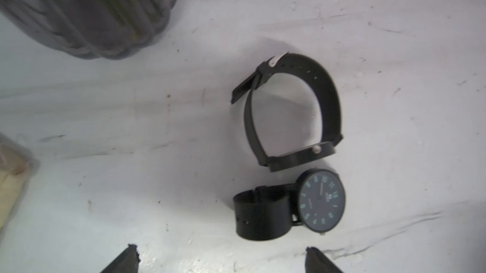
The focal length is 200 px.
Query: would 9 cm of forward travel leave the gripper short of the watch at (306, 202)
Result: no
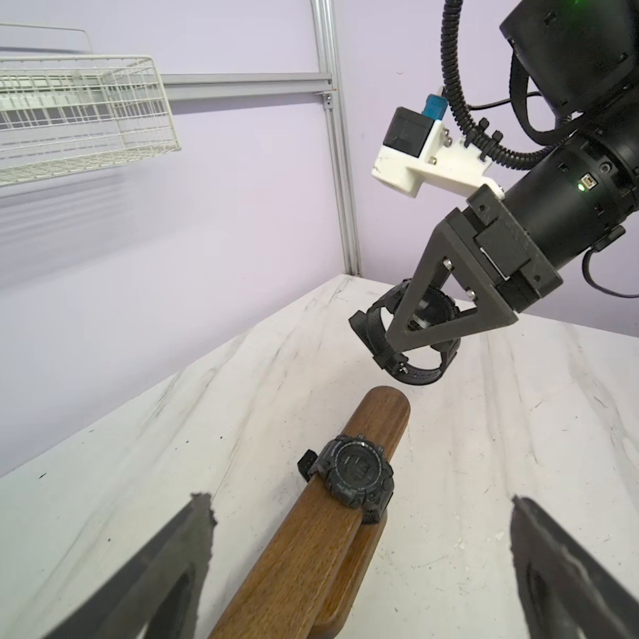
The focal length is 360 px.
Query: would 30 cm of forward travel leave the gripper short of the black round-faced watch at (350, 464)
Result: no
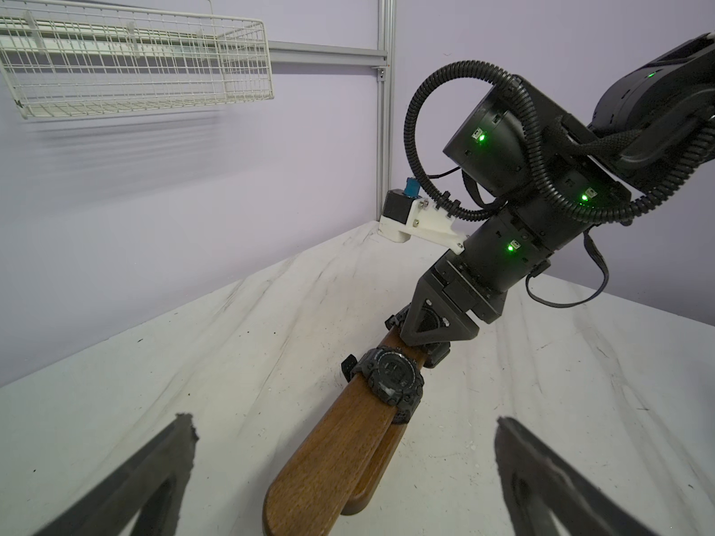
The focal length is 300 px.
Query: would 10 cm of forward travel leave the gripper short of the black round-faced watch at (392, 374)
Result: yes
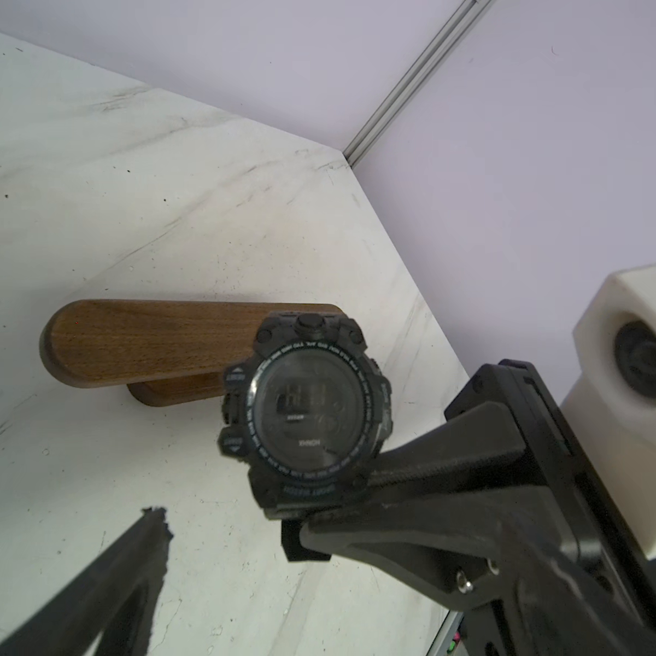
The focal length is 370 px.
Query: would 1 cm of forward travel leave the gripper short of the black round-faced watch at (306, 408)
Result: yes
